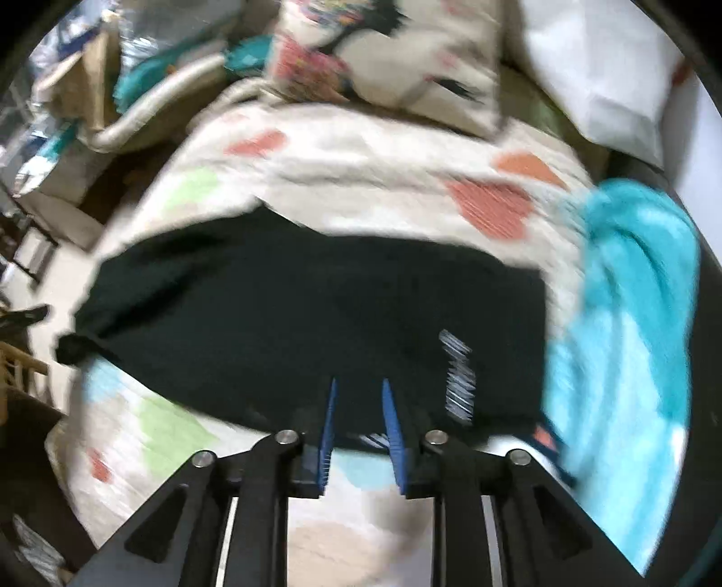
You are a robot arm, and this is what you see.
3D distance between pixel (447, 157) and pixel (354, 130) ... 12.9cm.
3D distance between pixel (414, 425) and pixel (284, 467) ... 4.3cm.
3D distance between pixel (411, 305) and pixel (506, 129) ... 31.9cm.
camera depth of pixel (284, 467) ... 6.6cm.
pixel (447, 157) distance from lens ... 27.9cm.
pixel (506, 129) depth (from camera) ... 29.3cm.
